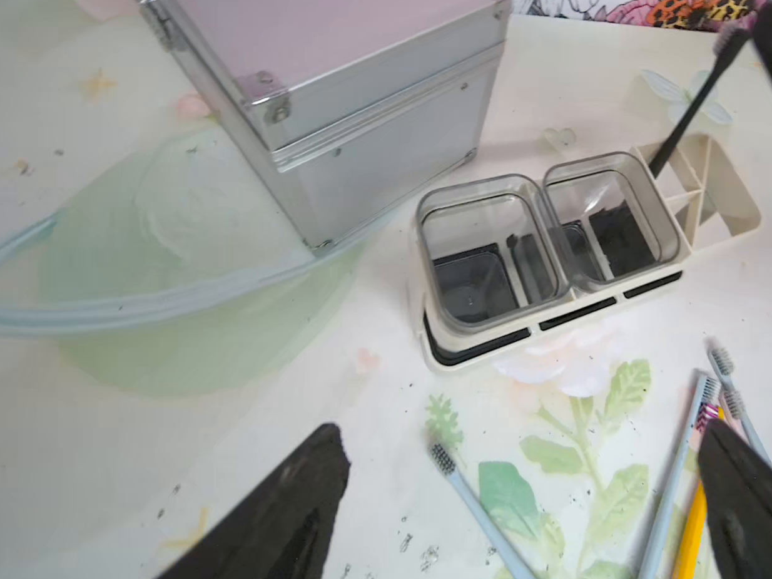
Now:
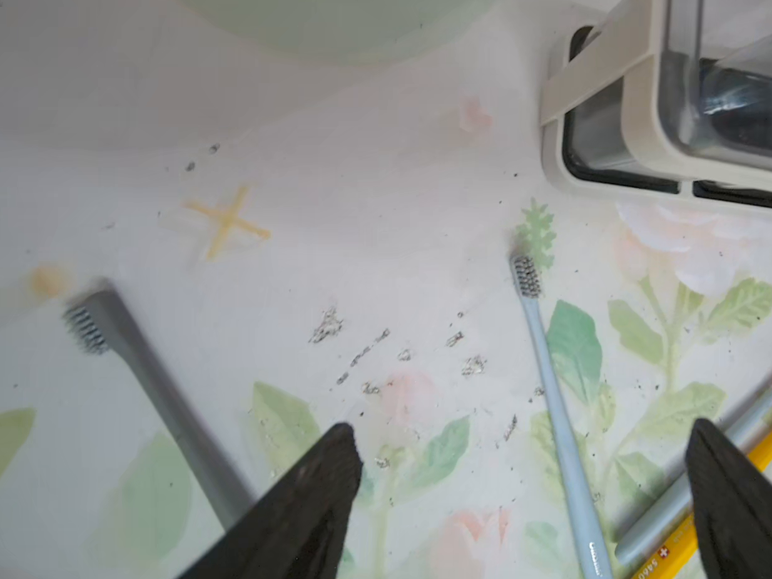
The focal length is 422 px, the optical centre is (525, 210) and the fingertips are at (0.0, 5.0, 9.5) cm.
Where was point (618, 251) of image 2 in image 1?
[511, 399]
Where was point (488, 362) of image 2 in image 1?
[440, 548]
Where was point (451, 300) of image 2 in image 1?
[392, 510]
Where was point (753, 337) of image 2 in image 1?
[647, 407]
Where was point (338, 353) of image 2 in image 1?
out of view
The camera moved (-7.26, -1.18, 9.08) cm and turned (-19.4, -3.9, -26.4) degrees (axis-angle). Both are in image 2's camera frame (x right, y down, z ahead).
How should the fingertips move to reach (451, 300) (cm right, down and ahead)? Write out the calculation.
Same point in image 1: (392, 510)
Lens distortion: small, but non-square pixels can throw off triangulation
Depth by eye ~ 20.8 cm
Right of the camera ~ -3.7 cm
Down from the camera ~ 4.1 cm
Offset = (right, down, depth) - fingertips = (-3.7, 4.1, 20.8) - (0.0, 5.0, 9.5) = (-3.7, -0.9, 11.3) cm
If I closed now, would that point be between the fingertips? no
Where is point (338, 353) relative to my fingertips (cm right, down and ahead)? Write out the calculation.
Same point in image 1: out of view, so can't triangulate
Depth by eye ~ 19.2 cm
Right of the camera ~ -8.5 cm
Down from the camera ~ 6.1 cm
Offset = (right, down, depth) - fingertips = (-8.5, 6.1, 19.2) - (0.0, 5.0, 9.5) = (-8.5, 1.1, 9.7) cm
If I closed now, would that point be between the fingertips? no
